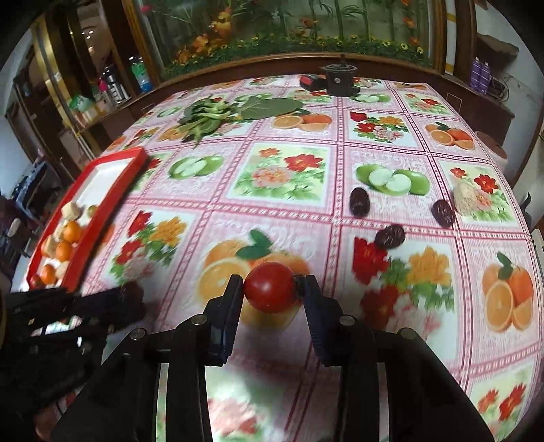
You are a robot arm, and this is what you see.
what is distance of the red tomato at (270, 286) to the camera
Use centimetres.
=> 10.8
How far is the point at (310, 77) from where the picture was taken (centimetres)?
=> 35.1
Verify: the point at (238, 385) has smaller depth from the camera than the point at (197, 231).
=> Yep.
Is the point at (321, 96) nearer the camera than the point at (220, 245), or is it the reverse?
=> point at (220, 245)
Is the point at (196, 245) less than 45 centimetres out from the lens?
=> Yep.
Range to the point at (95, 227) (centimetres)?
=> 19.9
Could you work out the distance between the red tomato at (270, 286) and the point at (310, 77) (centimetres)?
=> 43.0
